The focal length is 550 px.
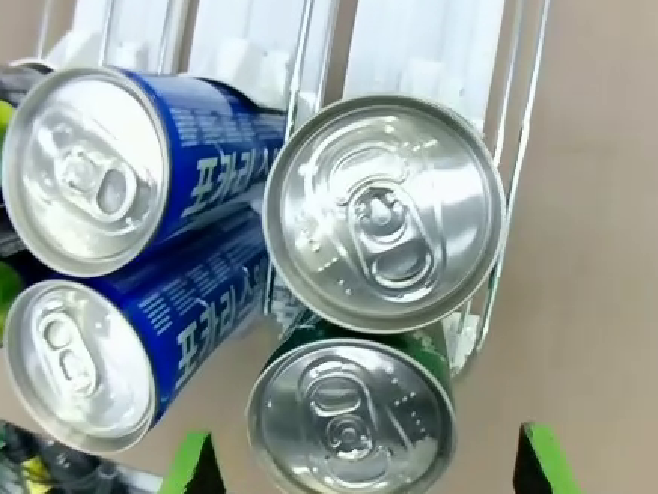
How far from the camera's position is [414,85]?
0.229 meters

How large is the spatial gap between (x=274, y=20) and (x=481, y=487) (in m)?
0.267

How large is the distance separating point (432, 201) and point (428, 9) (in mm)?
152

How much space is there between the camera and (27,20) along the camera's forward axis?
0.860ft

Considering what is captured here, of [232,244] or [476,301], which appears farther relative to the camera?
[476,301]

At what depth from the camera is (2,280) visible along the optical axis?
0.161m

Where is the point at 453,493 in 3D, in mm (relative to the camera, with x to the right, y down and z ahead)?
(69, 139, 282)

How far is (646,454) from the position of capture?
25.9 centimetres

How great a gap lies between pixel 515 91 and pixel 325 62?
0.284ft

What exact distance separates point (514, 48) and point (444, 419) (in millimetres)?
177

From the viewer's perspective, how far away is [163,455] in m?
0.307

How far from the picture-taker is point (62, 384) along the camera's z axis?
13.4 centimetres

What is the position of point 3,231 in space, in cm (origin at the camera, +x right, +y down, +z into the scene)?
(-11.5, -0.6, 17.0)

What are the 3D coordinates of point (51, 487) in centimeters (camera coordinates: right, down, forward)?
(-30.3, 25.1, 49.6)

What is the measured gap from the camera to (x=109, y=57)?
0.830 feet

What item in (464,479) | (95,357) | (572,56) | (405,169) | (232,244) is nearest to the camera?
(405,169)

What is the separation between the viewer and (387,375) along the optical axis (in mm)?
119

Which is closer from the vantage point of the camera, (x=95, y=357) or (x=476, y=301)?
(x=95, y=357)

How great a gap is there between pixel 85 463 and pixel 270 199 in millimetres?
500

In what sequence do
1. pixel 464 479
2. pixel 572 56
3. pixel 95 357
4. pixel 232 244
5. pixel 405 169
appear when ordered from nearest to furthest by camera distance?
1. pixel 405 169
2. pixel 95 357
3. pixel 232 244
4. pixel 572 56
5. pixel 464 479

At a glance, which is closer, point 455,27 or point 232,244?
point 232,244

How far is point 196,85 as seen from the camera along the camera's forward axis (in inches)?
6.08

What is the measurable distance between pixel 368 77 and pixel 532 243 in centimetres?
10.8
